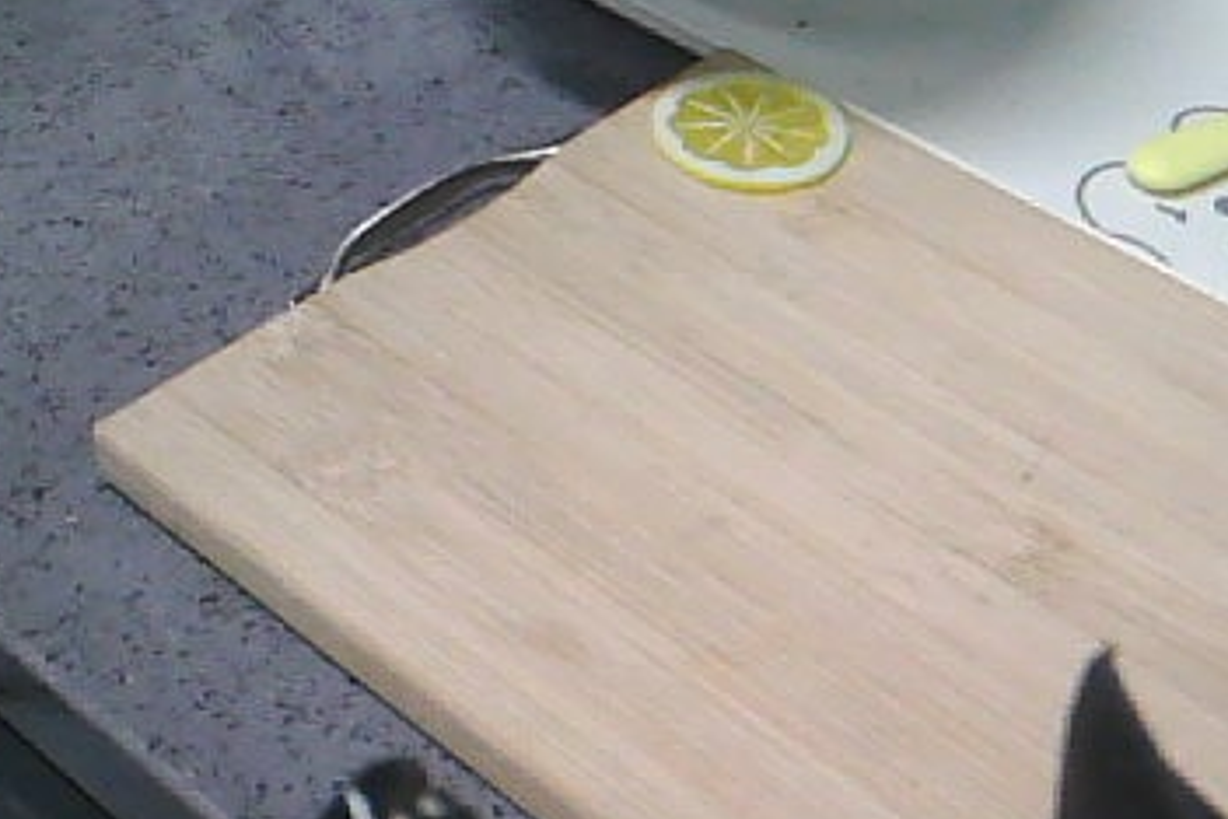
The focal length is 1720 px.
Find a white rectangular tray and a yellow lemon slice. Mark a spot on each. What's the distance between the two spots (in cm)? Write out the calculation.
White rectangular tray: at (1030, 22), depth ≈ 59.6 cm
Yellow lemon slice: at (743, 127), depth ≈ 50.1 cm
Difference across the image ≈ 11.3 cm
Depth difference = 59.6 − 50.1 = 9.5 cm
Distance = √(difference across the image² + depth difference²) = √(11.3² + 9.5²) = 14.8 cm
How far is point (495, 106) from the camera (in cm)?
53.1
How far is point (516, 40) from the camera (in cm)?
56.0
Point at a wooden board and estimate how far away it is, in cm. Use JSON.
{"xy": [736, 512], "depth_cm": 39.7}
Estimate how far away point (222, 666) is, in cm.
37.1
